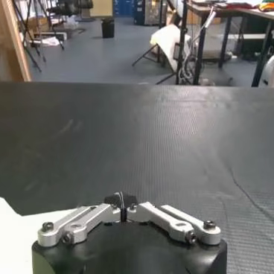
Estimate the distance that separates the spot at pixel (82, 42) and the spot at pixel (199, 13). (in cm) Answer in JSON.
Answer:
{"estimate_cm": 308.2}
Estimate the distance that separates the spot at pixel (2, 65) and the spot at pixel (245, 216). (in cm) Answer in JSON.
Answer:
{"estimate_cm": 117.9}
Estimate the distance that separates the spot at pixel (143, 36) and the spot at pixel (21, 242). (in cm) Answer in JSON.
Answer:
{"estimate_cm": 509.2}
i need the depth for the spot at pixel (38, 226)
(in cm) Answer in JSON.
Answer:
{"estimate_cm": 20.9}
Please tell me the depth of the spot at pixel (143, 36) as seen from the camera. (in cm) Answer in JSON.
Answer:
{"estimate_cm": 484.6}
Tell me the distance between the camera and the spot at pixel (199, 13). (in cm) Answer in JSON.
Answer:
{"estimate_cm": 193.4}
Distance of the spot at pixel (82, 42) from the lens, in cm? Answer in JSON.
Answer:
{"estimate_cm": 450.2}
